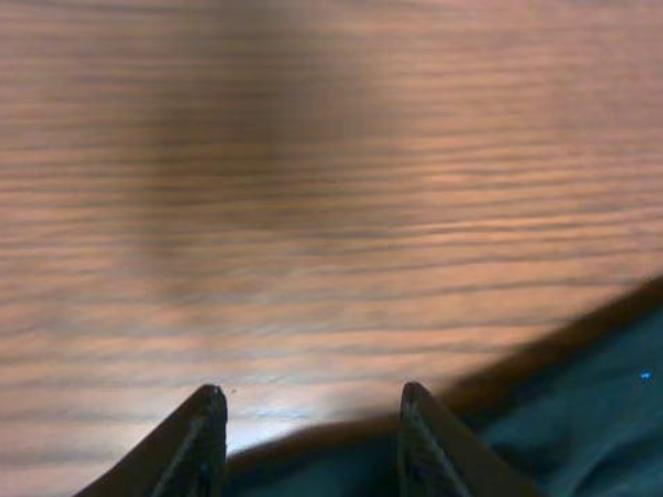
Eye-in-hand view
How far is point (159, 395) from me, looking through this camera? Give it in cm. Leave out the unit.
17.2
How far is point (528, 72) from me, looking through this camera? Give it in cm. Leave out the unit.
21.5
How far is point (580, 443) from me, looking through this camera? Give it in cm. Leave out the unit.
21.0
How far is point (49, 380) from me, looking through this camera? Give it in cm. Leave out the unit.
16.3
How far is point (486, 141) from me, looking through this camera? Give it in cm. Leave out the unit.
20.9
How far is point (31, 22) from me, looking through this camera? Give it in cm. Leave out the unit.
16.7
